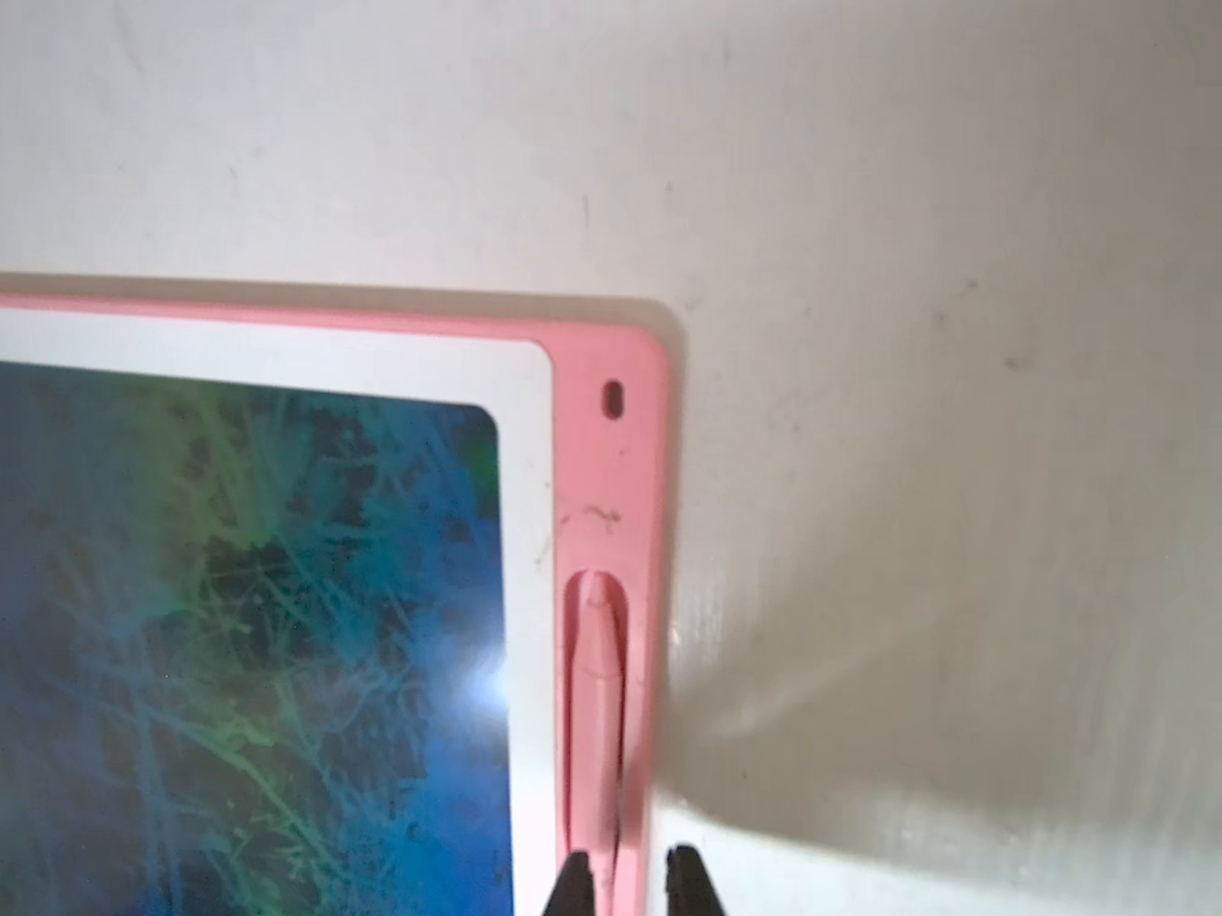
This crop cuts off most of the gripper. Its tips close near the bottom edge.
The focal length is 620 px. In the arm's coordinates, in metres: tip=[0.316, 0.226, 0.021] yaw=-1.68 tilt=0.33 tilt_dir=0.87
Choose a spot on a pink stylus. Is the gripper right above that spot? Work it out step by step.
Pink stylus: at (597, 686)
Where the gripper would land: (637, 839)
Error right in the image ≈ -0.006 m
Error up in the image ≈ 0.028 m
Image right, in the arm's axes = (cos(yaw), sin(yaw)) = (cos(-1.68), sin(-1.68)) = (-0.109, -0.994)
Image up, in the arm's axes = (-sin(yaw), cos(yaw)) = (0.994, -0.109)
Move = error right × image right + error up × image up = -0.006 × (-0.109, -0.994) + 0.028 × (0.994, -0.109) = (0.028, 0.003) m
Target = tip + move = (0.316, 0.226) + (0.028, 0.003) = (0.344, 0.229) m
Length of the move = √(0.028² + 0.003²) = 0.028 m
Lined up (within 0.02 m)? 0.028 ≥ 0.02, so no
